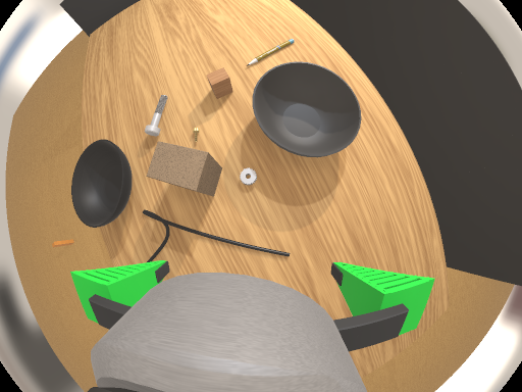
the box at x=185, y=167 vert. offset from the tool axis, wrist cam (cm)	up 7.3
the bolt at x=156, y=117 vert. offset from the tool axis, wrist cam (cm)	up 17.8
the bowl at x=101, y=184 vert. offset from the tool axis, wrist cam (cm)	up 5.6
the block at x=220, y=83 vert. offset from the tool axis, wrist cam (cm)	up 22.7
